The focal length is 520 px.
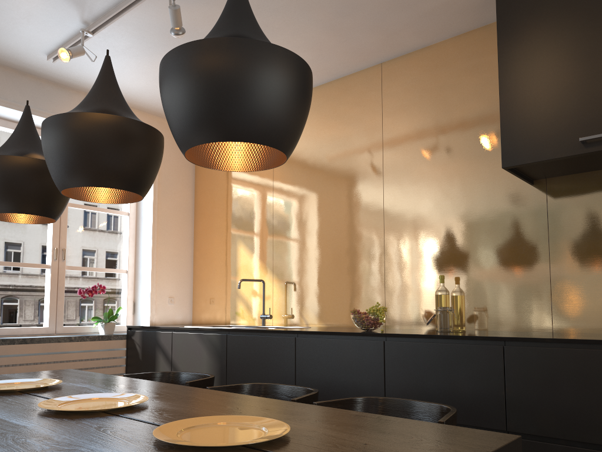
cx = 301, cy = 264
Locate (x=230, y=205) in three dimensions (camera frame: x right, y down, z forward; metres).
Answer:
(-0.64, -0.54, 4.72)

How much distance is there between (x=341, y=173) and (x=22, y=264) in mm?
2573

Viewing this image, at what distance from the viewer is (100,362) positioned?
13.9 ft

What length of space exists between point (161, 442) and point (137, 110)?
3.95 metres

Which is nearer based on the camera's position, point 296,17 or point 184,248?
point 296,17

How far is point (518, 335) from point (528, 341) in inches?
7.0

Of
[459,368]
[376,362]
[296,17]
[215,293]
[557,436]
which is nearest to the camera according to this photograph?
[557,436]

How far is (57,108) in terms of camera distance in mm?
4097

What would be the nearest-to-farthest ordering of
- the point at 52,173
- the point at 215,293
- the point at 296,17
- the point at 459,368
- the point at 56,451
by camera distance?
the point at 56,451, the point at 52,173, the point at 459,368, the point at 296,17, the point at 215,293

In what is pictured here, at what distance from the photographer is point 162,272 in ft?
15.6

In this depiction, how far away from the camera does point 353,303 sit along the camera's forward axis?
3.77 meters

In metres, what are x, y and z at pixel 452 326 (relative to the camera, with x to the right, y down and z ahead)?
(0.88, 0.35, 2.99)

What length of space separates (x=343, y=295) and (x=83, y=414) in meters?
2.41

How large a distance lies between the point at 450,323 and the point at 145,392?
5.68 ft

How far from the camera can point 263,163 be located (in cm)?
153

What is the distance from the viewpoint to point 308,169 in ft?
13.6

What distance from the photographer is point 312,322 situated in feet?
13.1

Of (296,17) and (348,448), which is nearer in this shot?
(348,448)

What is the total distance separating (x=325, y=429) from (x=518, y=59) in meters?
2.18

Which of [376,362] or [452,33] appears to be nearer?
[376,362]

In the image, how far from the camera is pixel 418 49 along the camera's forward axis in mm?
3560

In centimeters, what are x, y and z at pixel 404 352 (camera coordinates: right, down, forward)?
(53, 45, 269)

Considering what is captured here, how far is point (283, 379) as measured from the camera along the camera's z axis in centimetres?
322
